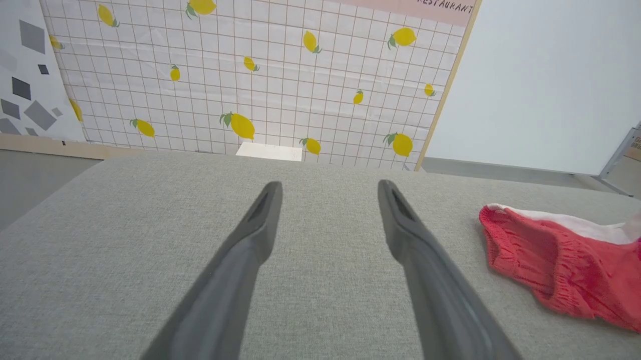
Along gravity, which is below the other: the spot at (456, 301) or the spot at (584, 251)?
spot at (584, 251)
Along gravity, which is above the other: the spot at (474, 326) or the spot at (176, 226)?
spot at (474, 326)
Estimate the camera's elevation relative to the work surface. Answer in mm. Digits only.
193
